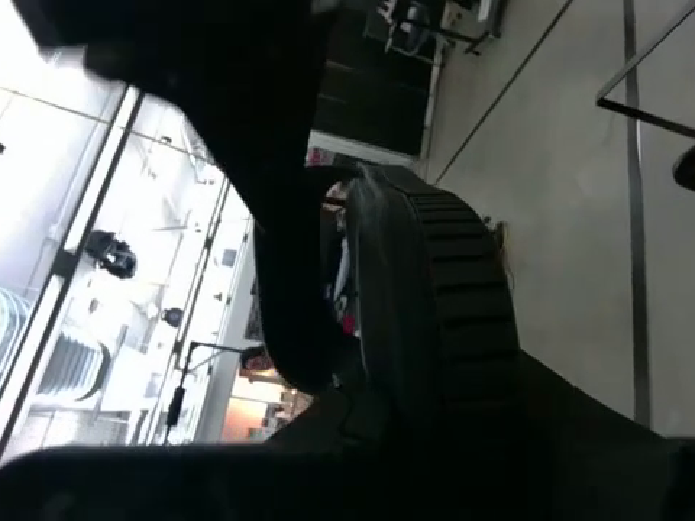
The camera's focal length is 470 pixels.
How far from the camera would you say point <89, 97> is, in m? 2.85
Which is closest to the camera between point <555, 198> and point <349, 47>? point <555, 198>
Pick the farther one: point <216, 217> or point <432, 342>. point <216, 217>
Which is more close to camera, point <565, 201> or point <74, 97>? point <565, 201>
